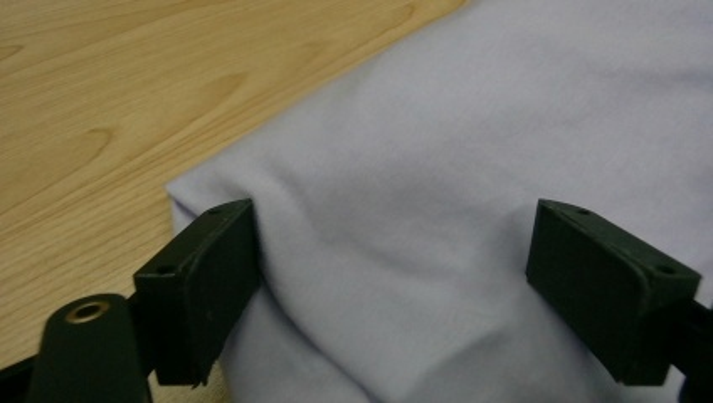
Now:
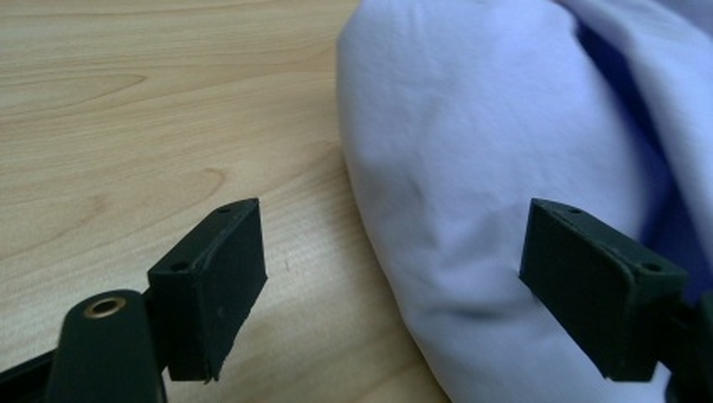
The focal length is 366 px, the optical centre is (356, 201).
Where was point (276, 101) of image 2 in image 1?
[174, 43]
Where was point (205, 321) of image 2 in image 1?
on the gripper
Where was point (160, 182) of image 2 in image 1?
[37, 153]
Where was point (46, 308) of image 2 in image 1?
out of view
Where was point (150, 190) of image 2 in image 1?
[25, 163]
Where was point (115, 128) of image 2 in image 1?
out of view
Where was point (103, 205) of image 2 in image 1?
out of view
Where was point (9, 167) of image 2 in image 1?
out of view
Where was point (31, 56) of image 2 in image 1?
out of view
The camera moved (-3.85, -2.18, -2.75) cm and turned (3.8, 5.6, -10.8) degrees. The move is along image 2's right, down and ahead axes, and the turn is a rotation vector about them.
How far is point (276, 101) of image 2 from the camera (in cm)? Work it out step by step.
In image 1: (174, 43)
Lens distortion: small
Corrected for the turn = (174, 43) rotated by (-3.8, -5.6, 10.8) degrees = (166, 29)
Disparity in x = 166 - 276 = -110 px
Pixels from centre = 166 - 356 = -190 px
Depth = (focal length * move right - pixels from centre * move ahead) / disparity = (366 * (-3.85) - (-190) * (-2.75)) / (-110) = (-1409.1 - 522.5) / (-110) = -1931.6 / (-110) = 17.6 cm
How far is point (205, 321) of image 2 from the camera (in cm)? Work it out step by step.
In image 1: it moves with the camera, so can't triangulate
Estimated depth ~ 6.6 cm
